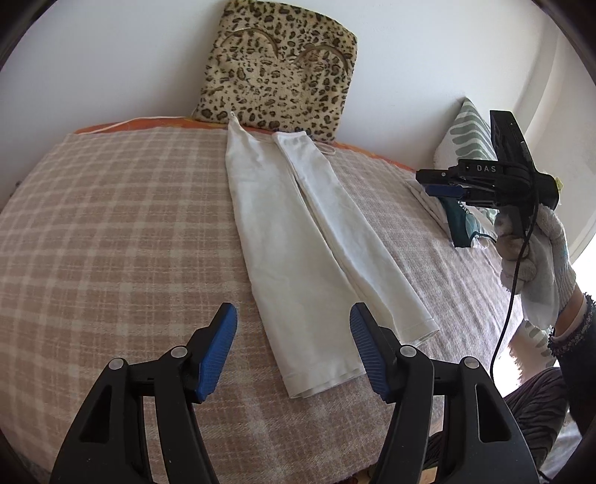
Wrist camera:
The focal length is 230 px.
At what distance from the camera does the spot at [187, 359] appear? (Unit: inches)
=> 2.7 inches
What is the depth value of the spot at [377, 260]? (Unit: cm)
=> 24.9 centimeters
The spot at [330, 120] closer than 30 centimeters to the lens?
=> no
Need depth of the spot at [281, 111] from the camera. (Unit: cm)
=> 44.2 centimeters
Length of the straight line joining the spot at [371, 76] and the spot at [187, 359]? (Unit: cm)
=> 70.4 centimeters
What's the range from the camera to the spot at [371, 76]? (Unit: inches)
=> 18.9 inches
